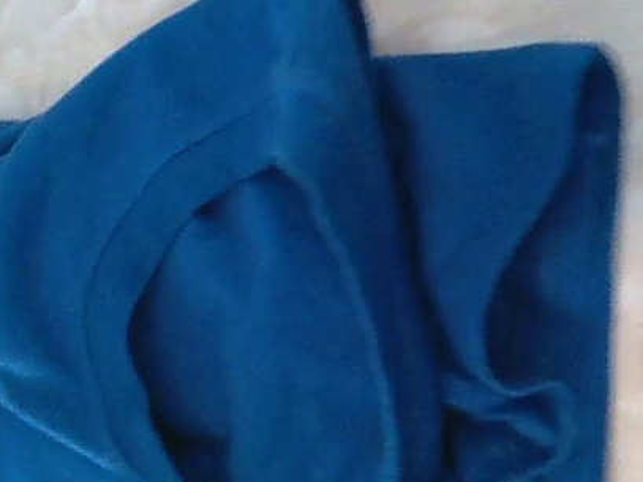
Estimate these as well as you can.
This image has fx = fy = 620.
1. Answer this for the image: pixel (185, 446) closer to the camera than pixel (601, 154)?
no
2. I need the actual distance from pixel (518, 8) to pixel (601, 154), not the on-screen one.
around 4.7cm
3. What's the distance from my viewpoint to pixel (114, 302)?
around 18.9cm
